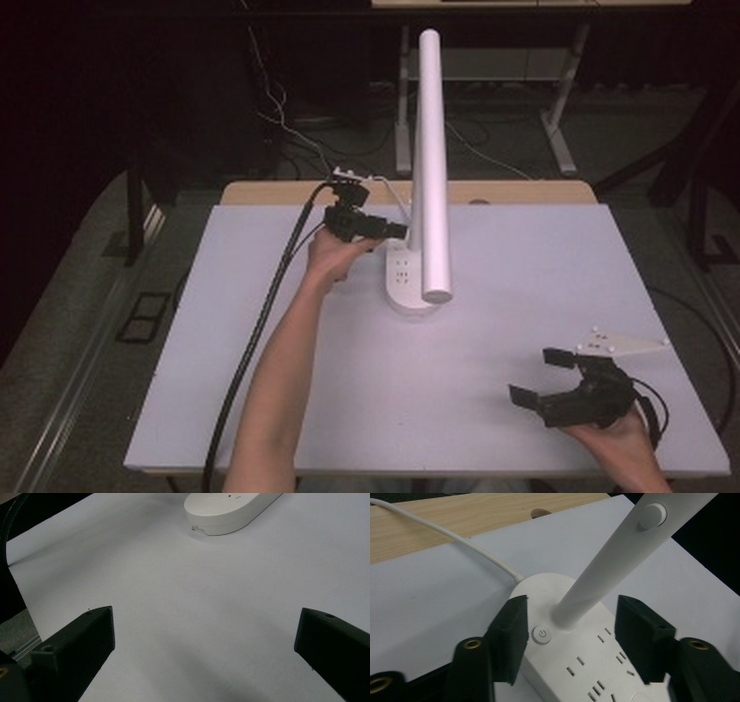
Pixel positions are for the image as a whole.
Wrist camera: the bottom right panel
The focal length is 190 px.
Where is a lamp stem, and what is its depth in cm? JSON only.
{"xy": [588, 584], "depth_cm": 12.0}
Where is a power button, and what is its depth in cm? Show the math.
Position in the image: (542, 635)
Opposite edges: (541, 624), (541, 644)
Size in the image = 644 - 624 = 20 px
Physical size ≈ 1.5 cm
Distance from the camera = focal length * physical size / size in the image = 190 * 1.5 / 20 = 14.2 cm
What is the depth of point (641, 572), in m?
0.306
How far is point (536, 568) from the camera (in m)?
0.231
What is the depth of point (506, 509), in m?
0.300
